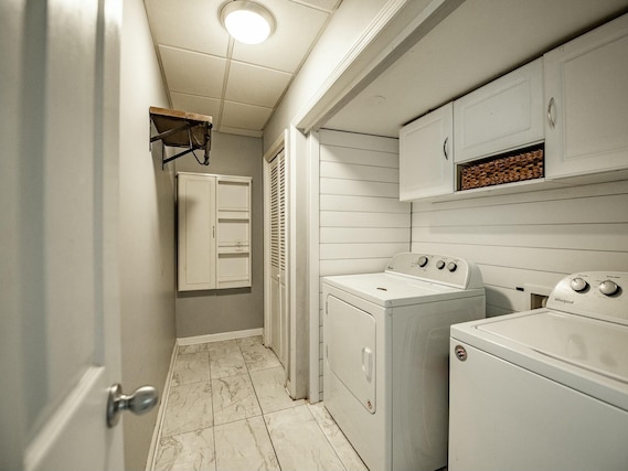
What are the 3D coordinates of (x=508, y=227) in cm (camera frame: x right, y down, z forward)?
(121, -5, 166)

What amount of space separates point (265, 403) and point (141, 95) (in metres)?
2.23

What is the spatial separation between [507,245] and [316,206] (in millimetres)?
1289

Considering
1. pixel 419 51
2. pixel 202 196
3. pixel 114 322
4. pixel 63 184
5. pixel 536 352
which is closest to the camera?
pixel 63 184

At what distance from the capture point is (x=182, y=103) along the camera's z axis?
2.60 metres

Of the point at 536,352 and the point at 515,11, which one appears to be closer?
the point at 536,352

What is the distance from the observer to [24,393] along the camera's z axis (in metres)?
0.31

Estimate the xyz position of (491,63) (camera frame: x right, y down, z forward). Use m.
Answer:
(0.90, -0.87, 1.35)

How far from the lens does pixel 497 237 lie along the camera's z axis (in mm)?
1716

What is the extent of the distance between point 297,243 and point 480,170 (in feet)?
4.27

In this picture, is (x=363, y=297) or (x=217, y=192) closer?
(x=363, y=297)

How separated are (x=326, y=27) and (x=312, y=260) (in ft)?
5.00

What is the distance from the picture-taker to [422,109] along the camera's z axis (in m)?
1.86

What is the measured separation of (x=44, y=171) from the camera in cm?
37

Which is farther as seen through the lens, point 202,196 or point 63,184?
point 202,196

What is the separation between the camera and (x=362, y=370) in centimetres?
154

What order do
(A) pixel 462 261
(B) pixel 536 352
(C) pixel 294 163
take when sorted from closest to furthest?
(B) pixel 536 352
(A) pixel 462 261
(C) pixel 294 163

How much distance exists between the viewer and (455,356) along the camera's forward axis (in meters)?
1.13

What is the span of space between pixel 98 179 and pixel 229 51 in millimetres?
1759

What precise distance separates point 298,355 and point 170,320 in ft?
4.60

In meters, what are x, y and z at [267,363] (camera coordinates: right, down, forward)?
(-0.47, 1.30, 2.75)

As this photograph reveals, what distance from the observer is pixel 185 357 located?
286 centimetres

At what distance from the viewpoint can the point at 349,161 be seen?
7.22ft
